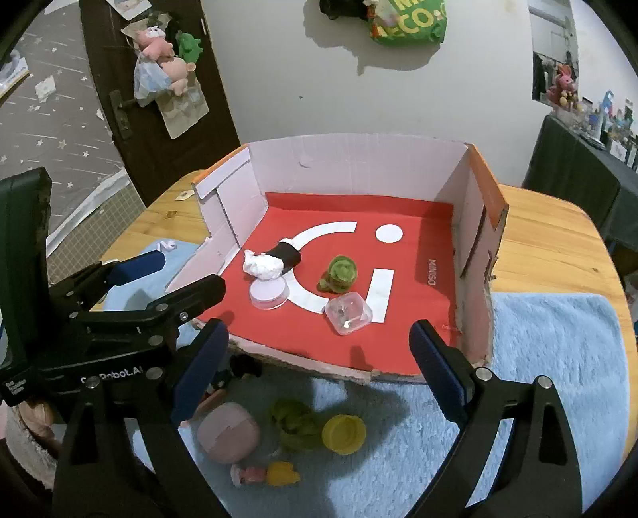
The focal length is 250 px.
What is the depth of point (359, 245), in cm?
28.1
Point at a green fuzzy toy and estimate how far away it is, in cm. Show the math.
Position in the image: (341, 273)
Edge pixels: (329, 292), (350, 258)
Apparent size = √((350 - 329)² + (292 - 258)²) = 40 px
Actual size ≈ 3.8 cm
Distance from the camera = focal length · actual size / apparent size = 250 · 3.8 / 40 = 23.8 cm
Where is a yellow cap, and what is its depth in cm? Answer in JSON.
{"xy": [344, 433], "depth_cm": 13.4}
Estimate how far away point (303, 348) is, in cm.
19.7
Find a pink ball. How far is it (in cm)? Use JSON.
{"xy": [227, 436], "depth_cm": 13.4}
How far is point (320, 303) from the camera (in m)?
0.231
